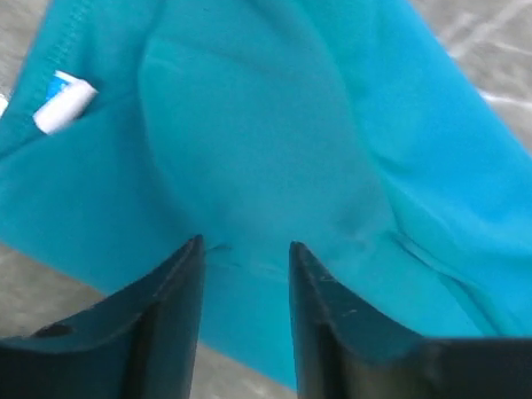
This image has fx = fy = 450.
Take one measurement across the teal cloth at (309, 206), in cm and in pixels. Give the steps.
True span ≈ 20.7 cm
Edge pixels: (235, 356), (409, 5)
Apparent span = √((409 − 235)² + (356 − 5)²) = 392 px
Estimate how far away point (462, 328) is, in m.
0.31
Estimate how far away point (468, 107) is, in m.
0.24
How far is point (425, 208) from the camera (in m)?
0.24
